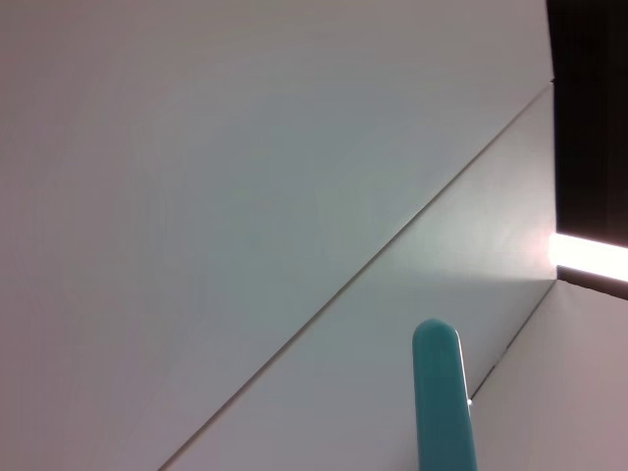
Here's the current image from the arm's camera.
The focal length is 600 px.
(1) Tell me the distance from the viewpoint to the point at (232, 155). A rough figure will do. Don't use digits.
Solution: Four hundred ninety-eight millimetres
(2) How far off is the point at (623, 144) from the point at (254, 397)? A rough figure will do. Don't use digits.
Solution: Two thousand eight hundred ten millimetres
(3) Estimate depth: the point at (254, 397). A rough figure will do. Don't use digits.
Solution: Five hundred eighty-one millimetres
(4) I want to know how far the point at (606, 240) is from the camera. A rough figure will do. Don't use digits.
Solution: Three thousand one hundred eighty-two millimetres
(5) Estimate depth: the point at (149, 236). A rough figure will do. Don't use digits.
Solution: Four hundred fifty-five millimetres
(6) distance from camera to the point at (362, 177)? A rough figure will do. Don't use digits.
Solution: Six hundred thirty-four millimetres
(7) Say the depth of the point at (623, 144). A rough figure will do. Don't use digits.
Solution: Two thousand eight hundred fifty-one millimetres
